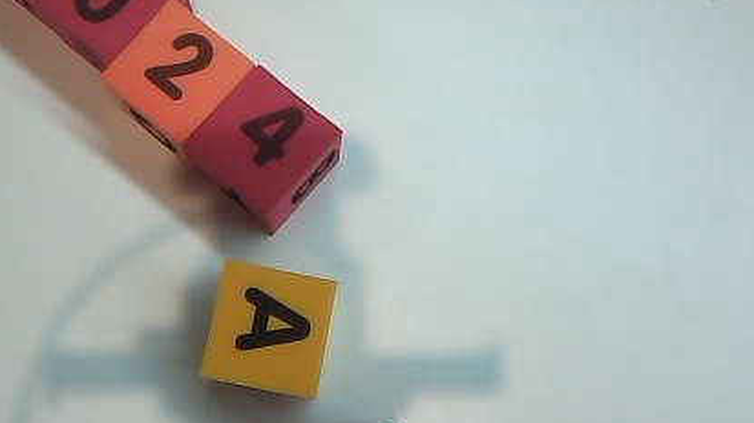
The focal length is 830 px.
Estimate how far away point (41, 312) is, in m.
0.403
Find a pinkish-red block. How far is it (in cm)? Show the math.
Location: (267, 148)
Edge pixels: (227, 191), (305, 102)
Apparent size = sqrt((305 - 227)^2 + (191 - 102)^2) = 118 px
Actual size ≈ 5.3 cm
Depth = focal length * actual size / apparent size = 830 * 5.3 / 118 = 37.3 cm
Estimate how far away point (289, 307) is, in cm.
34.9
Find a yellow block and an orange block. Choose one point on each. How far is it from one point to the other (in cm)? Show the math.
Yellow block: at (271, 316), depth ≈ 34.8 cm
Orange block: at (178, 70), depth ≈ 37.4 cm
Offset across the image ≈ 11.5 cm
Depth offset = 37.4 - 34.8 = 2.6 cm
Total distance = sqrt(offset across the image^2 + depth offset^2) = sqrt(11.5^2 + 2.6^2) = 11.8 cm
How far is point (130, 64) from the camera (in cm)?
37.5
